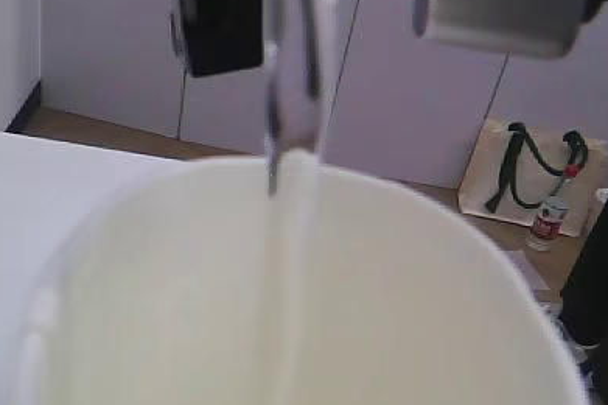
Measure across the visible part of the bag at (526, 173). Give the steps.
True size ≈ 33.4 cm
Edges: (470, 161), (596, 188)
Apparent size = √((596 − 470)² + (188 − 161)²) = 129 px
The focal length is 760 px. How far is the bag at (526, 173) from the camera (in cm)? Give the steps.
Depth = focal length × true size ÷ apparent size = 760 × 33.4 ÷ 129 = 196.8 cm
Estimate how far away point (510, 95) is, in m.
1.998
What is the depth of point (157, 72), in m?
1.977
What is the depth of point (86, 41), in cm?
194.8
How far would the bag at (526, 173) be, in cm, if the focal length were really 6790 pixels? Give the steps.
Depth = focal length × true size ÷ apparent size = 6790 × 33.4 ÷ 129 = 1758.0 cm
